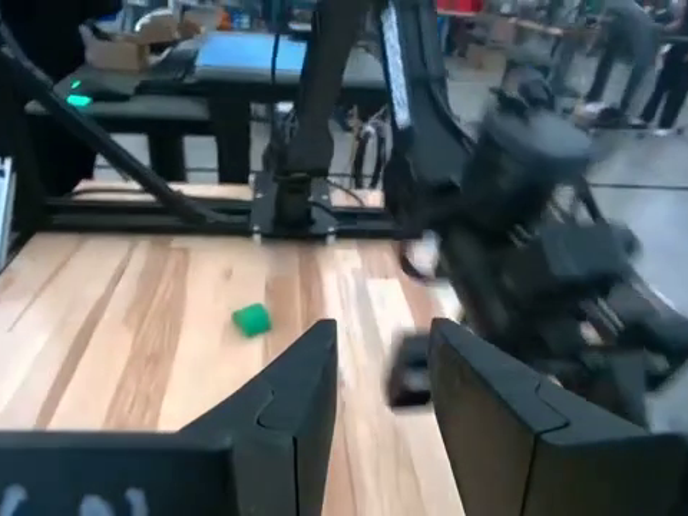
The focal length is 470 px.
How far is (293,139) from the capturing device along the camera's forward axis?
57.8cm

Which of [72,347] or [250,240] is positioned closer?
[72,347]

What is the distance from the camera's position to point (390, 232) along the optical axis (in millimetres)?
717

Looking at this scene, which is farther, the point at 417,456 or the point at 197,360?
the point at 197,360

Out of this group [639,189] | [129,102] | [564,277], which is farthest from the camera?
[639,189]

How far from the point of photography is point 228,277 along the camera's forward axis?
0.59 m

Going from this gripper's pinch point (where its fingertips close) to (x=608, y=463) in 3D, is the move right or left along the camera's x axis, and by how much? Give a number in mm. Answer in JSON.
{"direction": "right", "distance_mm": 18}

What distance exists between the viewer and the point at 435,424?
1.438 feet

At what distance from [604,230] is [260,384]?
23.9 centimetres

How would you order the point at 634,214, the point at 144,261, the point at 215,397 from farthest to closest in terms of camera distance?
the point at 634,214
the point at 144,261
the point at 215,397

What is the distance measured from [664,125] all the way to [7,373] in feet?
19.52

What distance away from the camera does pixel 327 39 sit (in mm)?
474

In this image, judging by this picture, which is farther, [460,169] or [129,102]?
[129,102]

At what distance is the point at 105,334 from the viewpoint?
0.48 metres

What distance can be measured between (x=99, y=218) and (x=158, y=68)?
0.67 meters

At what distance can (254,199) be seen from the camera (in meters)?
0.73

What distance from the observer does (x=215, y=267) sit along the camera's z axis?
2.014 ft

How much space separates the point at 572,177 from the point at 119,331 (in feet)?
1.49

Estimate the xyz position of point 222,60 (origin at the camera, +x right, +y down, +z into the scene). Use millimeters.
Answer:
(-267, -434, 1006)

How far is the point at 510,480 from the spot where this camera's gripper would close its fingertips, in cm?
4.5

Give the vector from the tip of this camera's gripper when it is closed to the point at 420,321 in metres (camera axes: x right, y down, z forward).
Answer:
(0.083, 0.058, 0.447)

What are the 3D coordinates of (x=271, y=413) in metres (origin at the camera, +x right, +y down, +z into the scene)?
(-0.010, 0.021, 0.063)

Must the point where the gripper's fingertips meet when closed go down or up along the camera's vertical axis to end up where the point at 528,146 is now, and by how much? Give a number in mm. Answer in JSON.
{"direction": "up", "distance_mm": 84}

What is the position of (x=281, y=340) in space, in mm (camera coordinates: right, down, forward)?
(-69, 91, 506)

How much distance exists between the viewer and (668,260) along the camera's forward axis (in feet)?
9.12

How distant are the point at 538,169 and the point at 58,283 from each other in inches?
21.52

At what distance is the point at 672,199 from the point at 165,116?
397.6 cm
